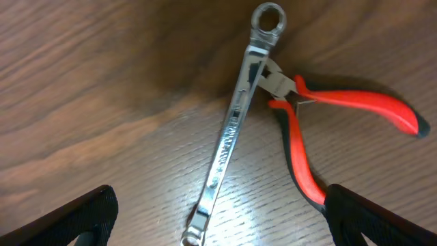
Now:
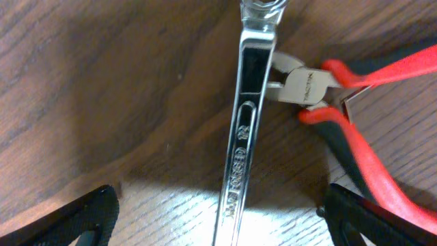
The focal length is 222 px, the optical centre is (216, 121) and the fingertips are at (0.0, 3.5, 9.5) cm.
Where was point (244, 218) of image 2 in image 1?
[229, 168]
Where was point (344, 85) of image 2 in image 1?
[299, 92]
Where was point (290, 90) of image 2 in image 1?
[269, 83]
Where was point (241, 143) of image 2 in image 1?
[236, 114]
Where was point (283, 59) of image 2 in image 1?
[271, 63]
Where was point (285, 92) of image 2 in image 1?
[265, 83]
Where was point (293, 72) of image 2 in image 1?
[274, 73]
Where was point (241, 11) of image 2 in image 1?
[249, 34]
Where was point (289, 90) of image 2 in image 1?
[268, 83]
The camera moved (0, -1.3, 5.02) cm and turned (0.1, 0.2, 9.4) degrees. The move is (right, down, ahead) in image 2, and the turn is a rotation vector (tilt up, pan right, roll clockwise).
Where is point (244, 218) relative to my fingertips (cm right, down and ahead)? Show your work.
Match in image 1: (229, 168)
Lens distortion: small
With the camera's turn undone = (229, 168) rotated by (-0.1, -0.2, -9.4) degrees = (236, 166)
Disparity in y = 166 - 218 = -52 px
Pixels from centre = 166 - 121 = 45 px
Depth = (focal length × move down - pixels from centre × move ahead) / disparity = (222 × (-1.3) - 45 × 5.02) / (-52) = (-288.6 - 225.9) / (-52) = -514.5 / (-52) = 9.9 cm
Right of the camera = (x - centre x) × depth / focal length = (244 - 216) × 9.9 / 222 = 1.2 cm
Down from the camera = (y - centre y) × depth / focal length = (218 - 121) × 9.9 / 222 = 4.3 cm
From the fingertips = (right, down, depth) - fingertips = (1.2, 4.3, 9.9) - (0.0, 3.5, 9.5) = (1.2, 0.8, 0.4) cm
Between the fingers? yes
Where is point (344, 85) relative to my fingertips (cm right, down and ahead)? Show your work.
Match in image 1: (299, 92)
Lens distortion: small
With the camera's turn undone = (299, 92) rotated by (-0.1, -0.2, -9.4) degrees = (292, 79)
Disparity in x = 292 - 344 = -52 px
Pixels from centre = 292 - 216 = 76 px
Depth = (focal length × move right - pixels from centre × move ahead) / disparity = (222 × 0 - 76 × 5.02) / (-52) = (0 - 381.52) / (-52) = -381.52 / (-52) = 7.3 cm
Right of the camera = (x - centre x) × depth / focal length = (344 - 216) × 7.3 / 222 = 4.2 cm
Down from the camera = (y - centre y) × depth / focal length = (85 - 121) × 7.3 / 222 = -1.2 cm
From the fingertips = (right, down, depth) - fingertips = (4.2, -1.2, 7.3) - (0.0, 3.5, 9.5) = (4.2, -4.7, -2.2) cm
Between the fingers? no
